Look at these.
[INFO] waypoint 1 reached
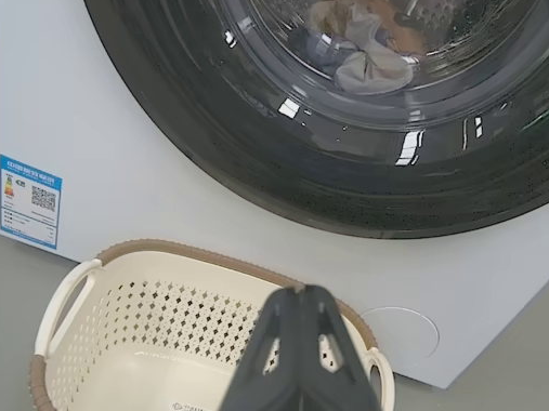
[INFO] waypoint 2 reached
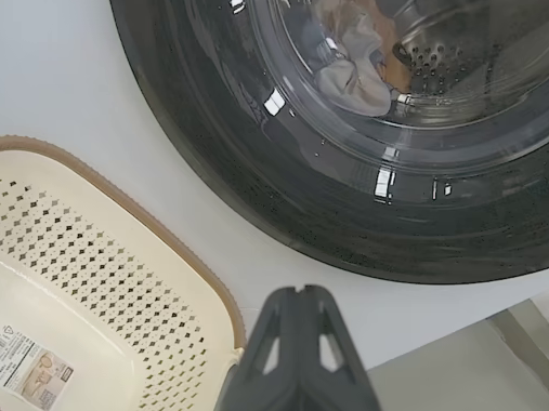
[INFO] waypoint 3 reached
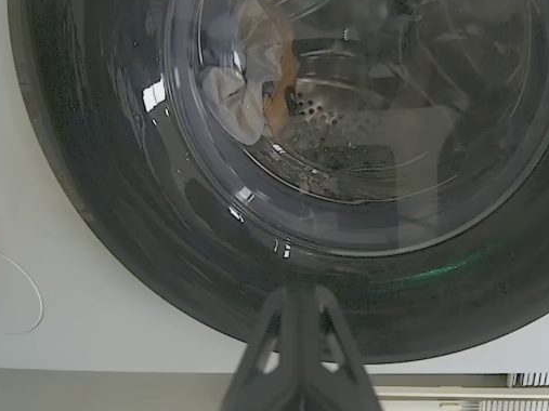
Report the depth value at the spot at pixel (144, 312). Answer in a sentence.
In camera coordinates, the spot at pixel (144, 312) has a depth of 0.512 meters.
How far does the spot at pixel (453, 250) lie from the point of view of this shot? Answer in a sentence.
The spot at pixel (453, 250) is at a depth of 0.410 meters.
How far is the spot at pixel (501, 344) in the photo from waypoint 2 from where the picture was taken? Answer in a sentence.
Seen from the camera, the spot at pixel (501, 344) in the photo from waypoint 2 lies at a depth of 1.439 meters.
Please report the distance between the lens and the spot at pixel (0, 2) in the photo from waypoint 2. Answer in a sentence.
The camera sees the spot at pixel (0, 2) in the photo from waypoint 2 at a depth of 0.452 meters.
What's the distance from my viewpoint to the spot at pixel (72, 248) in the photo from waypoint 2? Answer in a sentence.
The camera is separated from the spot at pixel (72, 248) in the photo from waypoint 2 by 0.531 meters.
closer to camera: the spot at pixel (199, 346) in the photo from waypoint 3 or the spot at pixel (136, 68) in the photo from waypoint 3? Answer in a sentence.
Looking at the spot at pixel (199, 346) in the photo from waypoint 3 and the spot at pixel (136, 68) in the photo from waypoint 3, what sits nearer the lens is the spot at pixel (136, 68) in the photo from waypoint 3.
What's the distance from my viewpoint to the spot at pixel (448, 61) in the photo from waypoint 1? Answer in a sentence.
Along the camera's viewing axis, the spot at pixel (448, 61) in the photo from waypoint 1 is 0.480 meters out.
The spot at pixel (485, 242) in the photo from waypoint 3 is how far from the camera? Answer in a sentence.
The estimated depth of the spot at pixel (485, 242) in the photo from waypoint 3 from the camera is 0.397 meters.
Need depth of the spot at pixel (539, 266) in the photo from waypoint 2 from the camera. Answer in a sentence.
From the lens, the spot at pixel (539, 266) in the photo from waypoint 2 is about 0.423 meters away.
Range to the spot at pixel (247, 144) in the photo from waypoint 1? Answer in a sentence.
The camera is separated from the spot at pixel (247, 144) in the photo from waypoint 1 by 0.458 meters.
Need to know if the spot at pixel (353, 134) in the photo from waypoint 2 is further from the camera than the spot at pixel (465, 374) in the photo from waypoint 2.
No
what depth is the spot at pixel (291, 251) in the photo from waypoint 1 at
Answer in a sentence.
Looking through the camera, the spot at pixel (291, 251) in the photo from waypoint 1 is about 0.562 meters away.
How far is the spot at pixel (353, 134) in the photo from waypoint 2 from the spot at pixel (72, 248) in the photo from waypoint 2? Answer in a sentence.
In the real scene, the spot at pixel (353, 134) in the photo from waypoint 2 and the spot at pixel (72, 248) in the photo from waypoint 2 are separated by 0.295 meters, point to point.
